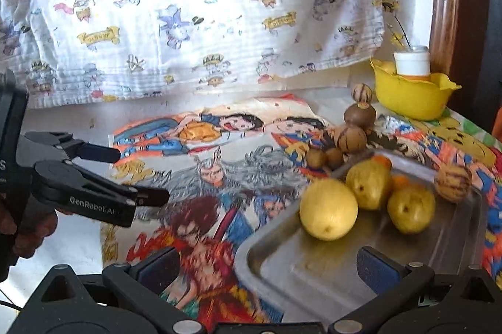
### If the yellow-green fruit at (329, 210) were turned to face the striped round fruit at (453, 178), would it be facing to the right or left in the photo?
right

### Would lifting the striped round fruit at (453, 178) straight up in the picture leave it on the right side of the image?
yes

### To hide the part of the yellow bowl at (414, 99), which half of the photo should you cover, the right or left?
right

